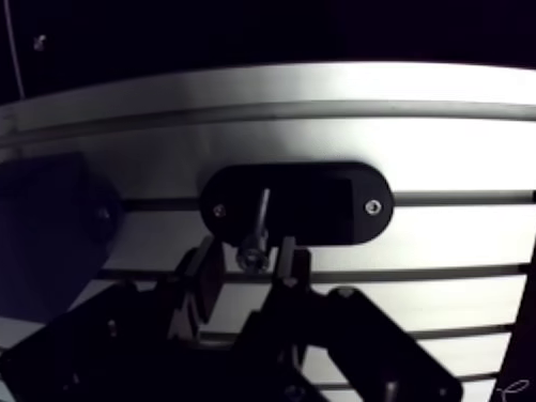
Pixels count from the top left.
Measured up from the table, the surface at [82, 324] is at 5 inches.
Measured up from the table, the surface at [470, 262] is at 0 inches.
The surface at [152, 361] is 6 inches above the table.
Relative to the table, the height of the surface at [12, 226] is 3 inches.
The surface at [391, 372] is 5 inches above the table.
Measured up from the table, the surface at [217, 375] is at 6 inches.
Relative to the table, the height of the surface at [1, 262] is 3 inches.
